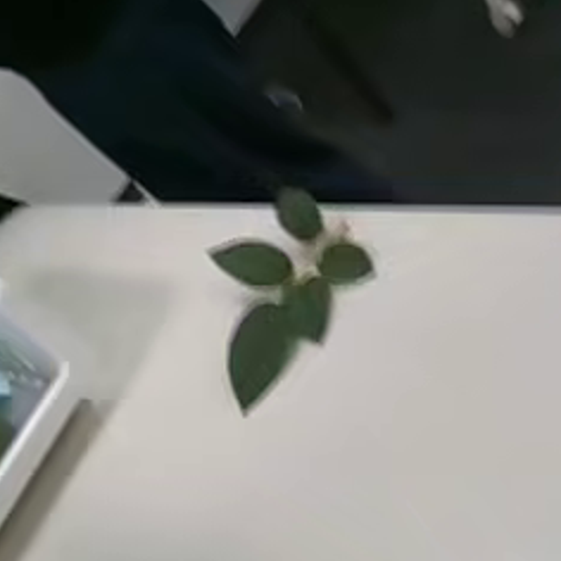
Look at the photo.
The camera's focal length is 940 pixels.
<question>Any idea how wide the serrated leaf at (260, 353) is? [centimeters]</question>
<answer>4.0 cm.</answer>
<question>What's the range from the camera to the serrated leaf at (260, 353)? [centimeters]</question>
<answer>58.0 cm.</answer>
